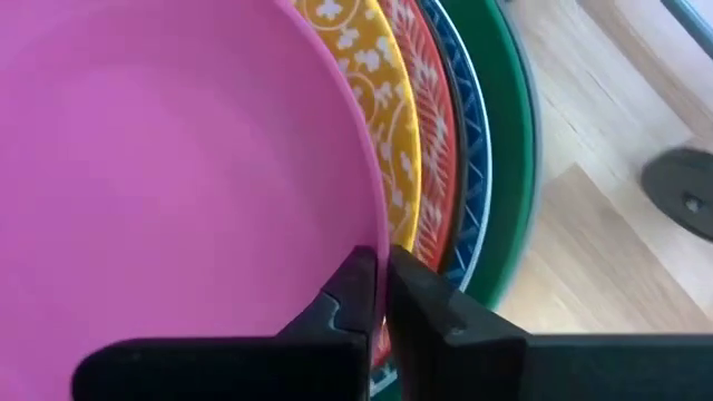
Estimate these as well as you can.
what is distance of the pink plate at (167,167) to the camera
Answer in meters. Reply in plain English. In this image, the depth of the pink plate at (167,167) is roughly 0.135m.
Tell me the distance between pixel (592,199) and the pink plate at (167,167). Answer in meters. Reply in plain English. The distance separating pixel (592,199) and the pink plate at (167,167) is roughly 0.180m.
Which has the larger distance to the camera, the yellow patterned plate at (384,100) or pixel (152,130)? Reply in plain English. In this photo, of the yellow patterned plate at (384,100) and pixel (152,130), the more distant one is pixel (152,130).
